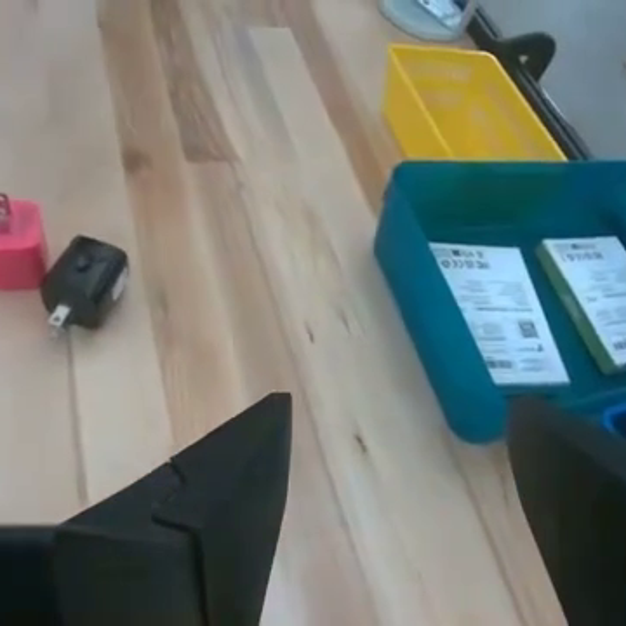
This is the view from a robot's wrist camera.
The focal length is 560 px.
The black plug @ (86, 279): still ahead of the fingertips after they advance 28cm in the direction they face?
no
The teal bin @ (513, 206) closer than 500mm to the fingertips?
yes
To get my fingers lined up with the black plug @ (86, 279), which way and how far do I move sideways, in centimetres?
left 15.2cm
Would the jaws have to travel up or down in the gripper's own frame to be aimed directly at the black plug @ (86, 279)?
down
